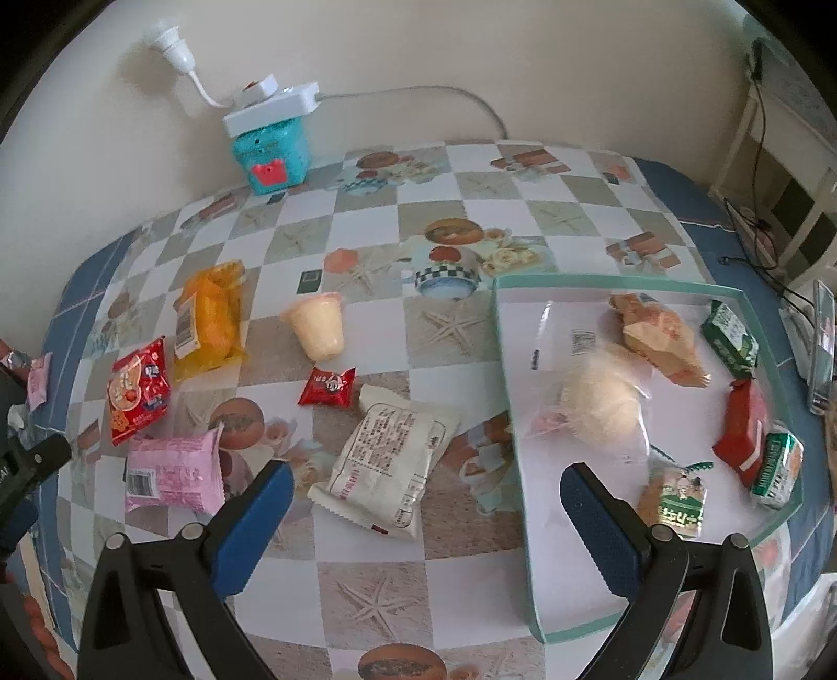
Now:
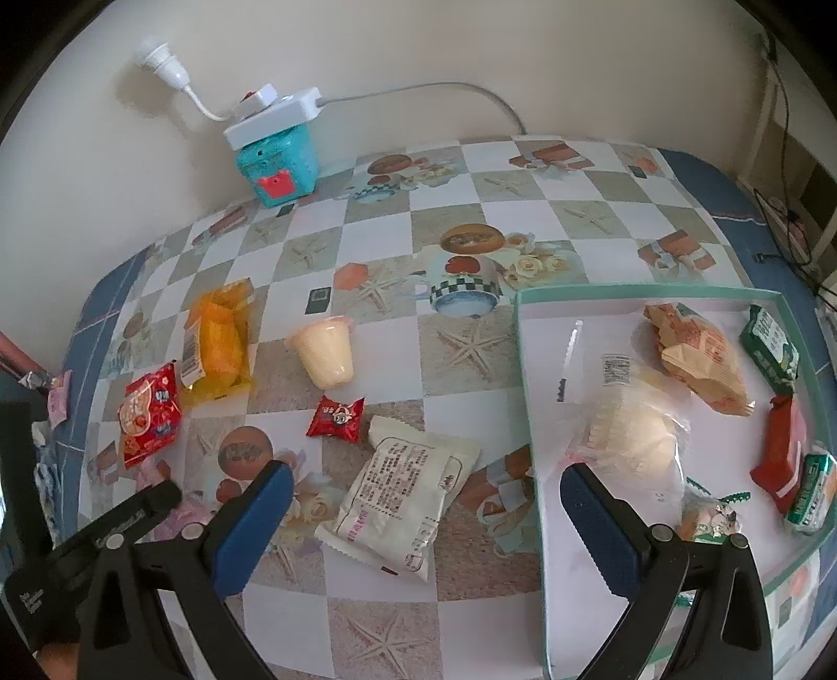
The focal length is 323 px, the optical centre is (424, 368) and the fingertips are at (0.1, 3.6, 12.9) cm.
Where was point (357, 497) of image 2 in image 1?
[349, 457]
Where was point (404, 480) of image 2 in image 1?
[393, 440]
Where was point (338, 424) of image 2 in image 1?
[331, 391]
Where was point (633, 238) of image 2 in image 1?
[602, 237]
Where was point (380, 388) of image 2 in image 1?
[368, 361]
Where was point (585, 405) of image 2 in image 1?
[555, 372]
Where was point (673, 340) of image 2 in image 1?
[634, 320]
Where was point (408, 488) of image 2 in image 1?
[397, 447]
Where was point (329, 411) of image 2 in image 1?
[321, 380]
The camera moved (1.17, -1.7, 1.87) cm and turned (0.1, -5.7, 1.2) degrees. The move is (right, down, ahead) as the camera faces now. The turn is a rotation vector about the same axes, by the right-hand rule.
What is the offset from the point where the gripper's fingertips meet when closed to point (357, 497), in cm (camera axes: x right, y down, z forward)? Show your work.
Same point in image 1: (349, 457)
Lens distortion: too large to triangulate
Depth: about 15.8 cm
Right of the camera: about -3.5 cm
Down from the camera: about 6.8 cm
From the fingertips = (right, down, depth) - fingertips = (-3.5, 6.8, 15.8) - (0.1, 3.6, 12.9) = (-3.6, 3.2, 2.9) cm
Is that point where the fingertips would close? no
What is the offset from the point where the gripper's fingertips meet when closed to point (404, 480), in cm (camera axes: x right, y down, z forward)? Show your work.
Same point in image 1: (393, 440)
Lens distortion: too large to triangulate
Depth: about 15.9 cm
Right of the camera: about -1.0 cm
Down from the camera: about 5.7 cm
From the fingertips = (right, down, depth) - fingertips = (-1.0, 5.7, 15.9) - (0.1, 3.6, 12.9) = (-1.1, 2.1, 3.0) cm
Is that point where the fingertips would close? no
